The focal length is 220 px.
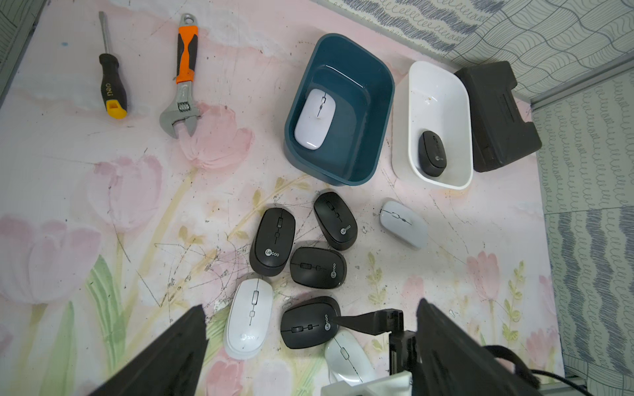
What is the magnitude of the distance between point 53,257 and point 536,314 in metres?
0.92

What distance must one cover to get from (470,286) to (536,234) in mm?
288

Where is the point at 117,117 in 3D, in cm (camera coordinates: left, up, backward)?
(26.8, 9.7, -30.5)

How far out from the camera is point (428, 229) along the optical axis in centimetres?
47.1

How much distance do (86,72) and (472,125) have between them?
722 mm

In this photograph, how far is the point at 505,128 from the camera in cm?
51.3

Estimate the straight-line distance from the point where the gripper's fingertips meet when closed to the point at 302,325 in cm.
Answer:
27.1

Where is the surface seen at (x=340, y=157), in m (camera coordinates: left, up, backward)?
(-0.054, 0.064, -0.424)

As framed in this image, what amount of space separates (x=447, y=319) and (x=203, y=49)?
462mm

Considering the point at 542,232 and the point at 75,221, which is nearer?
the point at 75,221

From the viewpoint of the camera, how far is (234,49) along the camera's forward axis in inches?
15.49

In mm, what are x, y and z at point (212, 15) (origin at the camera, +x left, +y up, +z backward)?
(175, 292, -391)

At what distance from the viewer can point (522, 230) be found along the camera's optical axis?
0.57 metres

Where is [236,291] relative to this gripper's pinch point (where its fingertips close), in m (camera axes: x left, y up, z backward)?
(0.109, -0.082, -0.222)

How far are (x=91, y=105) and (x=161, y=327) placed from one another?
0.30m

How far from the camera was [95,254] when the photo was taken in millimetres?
283

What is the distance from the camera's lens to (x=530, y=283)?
0.55 meters

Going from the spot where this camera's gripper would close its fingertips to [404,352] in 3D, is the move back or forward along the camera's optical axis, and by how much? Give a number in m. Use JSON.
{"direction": "forward", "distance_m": 0.134}

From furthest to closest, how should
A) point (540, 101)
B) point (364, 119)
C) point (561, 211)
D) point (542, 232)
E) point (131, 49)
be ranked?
point (540, 101)
point (561, 211)
point (542, 232)
point (364, 119)
point (131, 49)

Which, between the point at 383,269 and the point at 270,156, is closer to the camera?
the point at 270,156

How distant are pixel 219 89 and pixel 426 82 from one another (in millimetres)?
440

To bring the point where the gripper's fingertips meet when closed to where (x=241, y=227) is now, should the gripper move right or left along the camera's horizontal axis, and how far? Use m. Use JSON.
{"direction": "left", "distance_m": 0.111}

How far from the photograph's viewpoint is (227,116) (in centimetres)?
36.9

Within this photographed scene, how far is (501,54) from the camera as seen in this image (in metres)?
0.58

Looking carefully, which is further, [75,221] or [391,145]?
[391,145]

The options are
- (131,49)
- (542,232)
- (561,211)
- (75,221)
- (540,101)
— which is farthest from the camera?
(540,101)

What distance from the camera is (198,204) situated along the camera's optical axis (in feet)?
1.09
